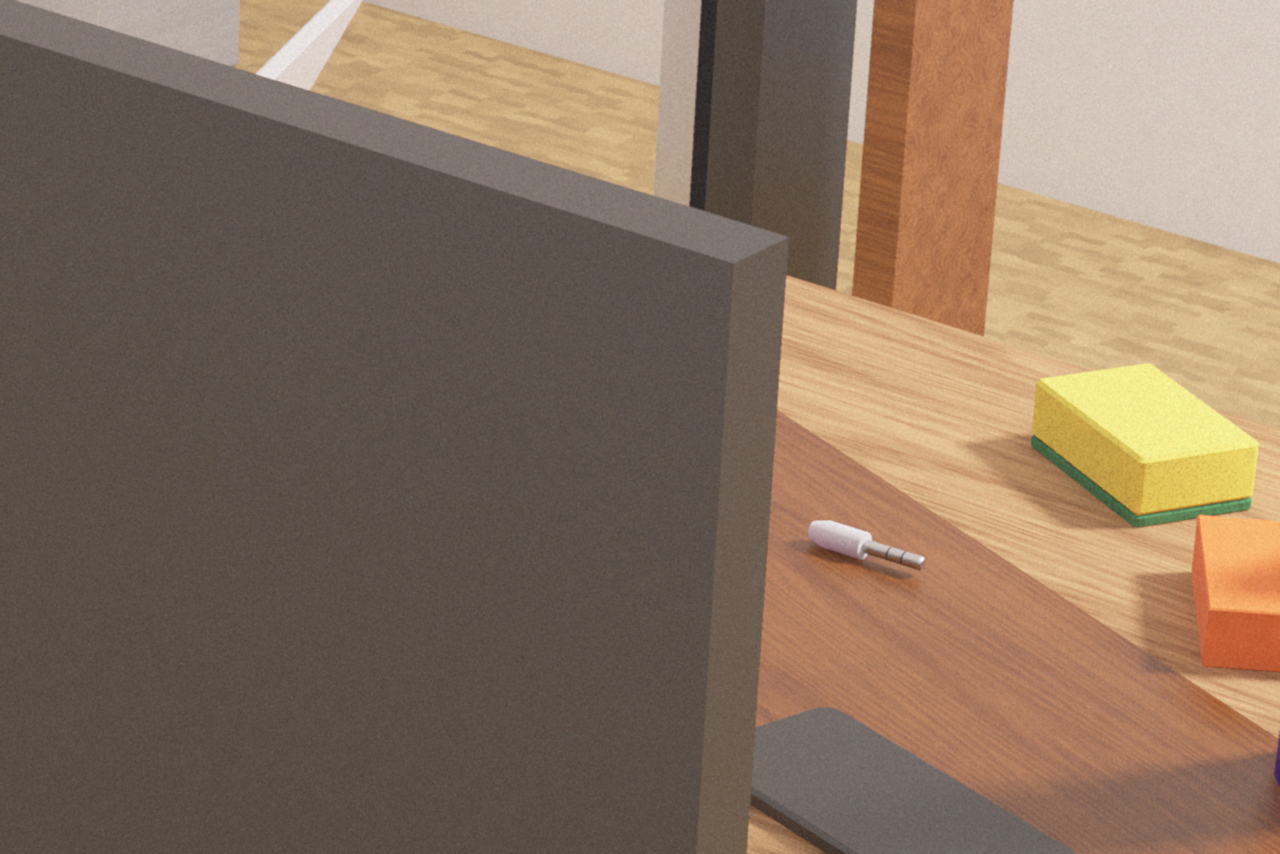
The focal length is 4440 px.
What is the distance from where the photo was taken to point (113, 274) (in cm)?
100.9

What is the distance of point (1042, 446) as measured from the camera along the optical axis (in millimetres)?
2106

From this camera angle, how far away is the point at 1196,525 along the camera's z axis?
198.8 cm

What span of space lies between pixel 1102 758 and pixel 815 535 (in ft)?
0.722

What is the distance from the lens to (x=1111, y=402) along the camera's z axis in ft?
6.831

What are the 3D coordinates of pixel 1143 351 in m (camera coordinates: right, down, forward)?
(0.520, -0.078, 4.580)

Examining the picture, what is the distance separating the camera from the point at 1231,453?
204.4 centimetres

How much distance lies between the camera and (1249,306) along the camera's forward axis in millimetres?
4709

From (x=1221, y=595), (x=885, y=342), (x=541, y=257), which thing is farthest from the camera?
(x=885, y=342)

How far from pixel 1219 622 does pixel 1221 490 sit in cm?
15.9

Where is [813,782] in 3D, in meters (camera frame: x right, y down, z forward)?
(0.070, 0.143, 1.780)

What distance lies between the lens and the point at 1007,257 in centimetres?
480.5

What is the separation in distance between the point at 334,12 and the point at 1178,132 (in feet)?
9.436

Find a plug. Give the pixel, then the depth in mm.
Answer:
[859, 544], 1986 mm

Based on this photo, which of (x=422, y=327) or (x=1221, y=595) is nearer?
(x=422, y=327)

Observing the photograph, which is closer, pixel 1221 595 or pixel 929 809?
pixel 929 809

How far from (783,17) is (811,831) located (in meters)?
1.927

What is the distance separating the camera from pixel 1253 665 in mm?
1909
